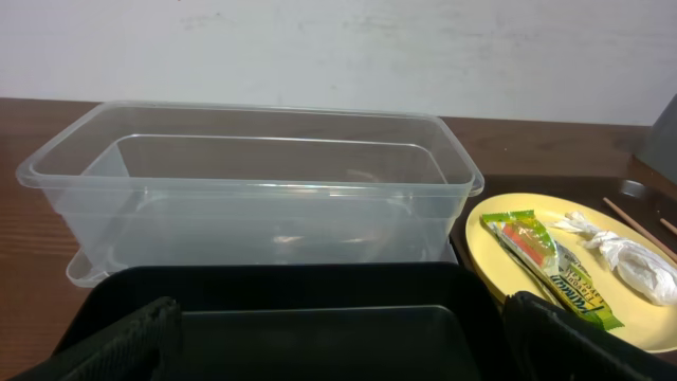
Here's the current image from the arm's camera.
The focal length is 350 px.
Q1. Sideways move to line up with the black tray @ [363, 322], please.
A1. right by 17 millimeters

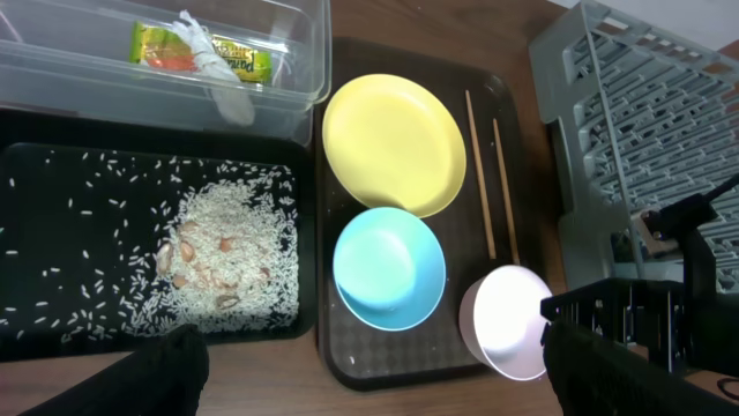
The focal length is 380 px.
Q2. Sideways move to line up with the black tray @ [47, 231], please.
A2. left by 266 millimeters

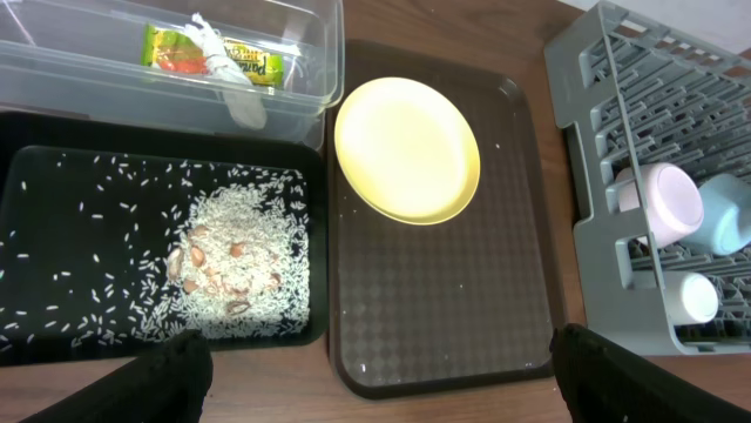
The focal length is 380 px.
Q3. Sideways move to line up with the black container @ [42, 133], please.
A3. left by 276 millimeters

